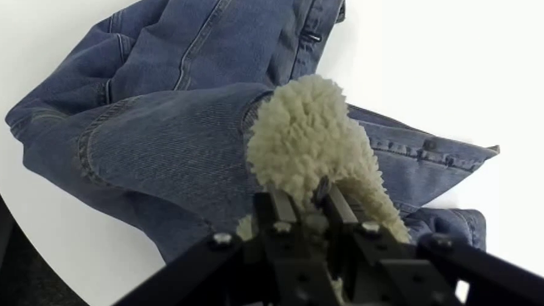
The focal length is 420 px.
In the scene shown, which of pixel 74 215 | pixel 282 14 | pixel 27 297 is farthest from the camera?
pixel 27 297

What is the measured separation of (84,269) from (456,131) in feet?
2.121

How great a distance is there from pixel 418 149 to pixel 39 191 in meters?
0.598

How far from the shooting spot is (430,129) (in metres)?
0.746

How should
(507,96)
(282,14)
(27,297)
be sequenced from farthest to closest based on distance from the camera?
(27,297)
(507,96)
(282,14)

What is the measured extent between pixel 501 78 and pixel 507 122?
8.0 centimetres

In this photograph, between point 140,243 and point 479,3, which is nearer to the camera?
point 140,243

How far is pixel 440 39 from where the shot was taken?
2.520 feet

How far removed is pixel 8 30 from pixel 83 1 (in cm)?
12.2

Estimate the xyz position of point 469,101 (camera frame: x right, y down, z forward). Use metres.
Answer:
(0.338, -0.088, 0.773)

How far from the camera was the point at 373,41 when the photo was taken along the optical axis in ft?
2.401

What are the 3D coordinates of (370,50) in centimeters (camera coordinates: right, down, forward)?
(16.2, -17.3, 72.9)

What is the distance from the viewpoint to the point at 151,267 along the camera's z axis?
603 mm

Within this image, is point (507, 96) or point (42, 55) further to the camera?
point (507, 96)

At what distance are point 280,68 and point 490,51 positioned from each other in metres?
0.393

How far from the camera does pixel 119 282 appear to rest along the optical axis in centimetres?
58.9

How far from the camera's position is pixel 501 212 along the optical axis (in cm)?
76.7

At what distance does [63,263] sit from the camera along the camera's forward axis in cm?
57.2

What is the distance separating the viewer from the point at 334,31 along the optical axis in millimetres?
717

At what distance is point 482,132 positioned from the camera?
772mm

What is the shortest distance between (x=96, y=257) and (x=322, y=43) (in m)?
0.487

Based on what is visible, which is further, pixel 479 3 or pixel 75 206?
pixel 479 3

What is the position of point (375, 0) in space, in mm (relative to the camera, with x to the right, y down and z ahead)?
(172, -258, 740)
